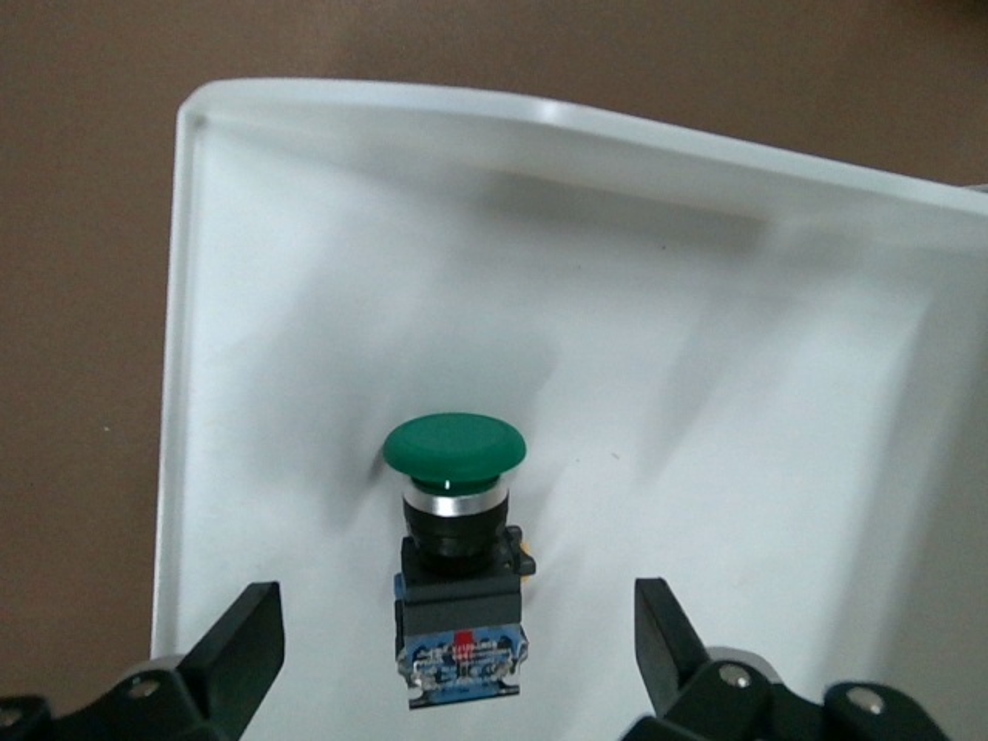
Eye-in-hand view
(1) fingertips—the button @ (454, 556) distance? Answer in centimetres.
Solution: The gap is 1 cm.
